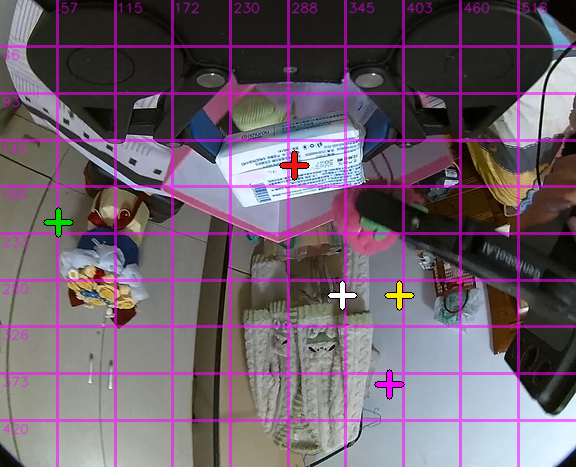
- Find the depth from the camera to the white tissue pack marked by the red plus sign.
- 128 mm.
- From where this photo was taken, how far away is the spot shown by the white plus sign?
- 1056 mm.
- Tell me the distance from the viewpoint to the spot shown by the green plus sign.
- 662 mm.
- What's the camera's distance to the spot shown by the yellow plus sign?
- 1413 mm.
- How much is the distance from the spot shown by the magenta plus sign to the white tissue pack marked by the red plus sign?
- 1538 mm.
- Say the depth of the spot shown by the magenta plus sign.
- 1198 mm.
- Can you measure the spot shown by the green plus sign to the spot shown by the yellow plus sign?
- 1662 mm.
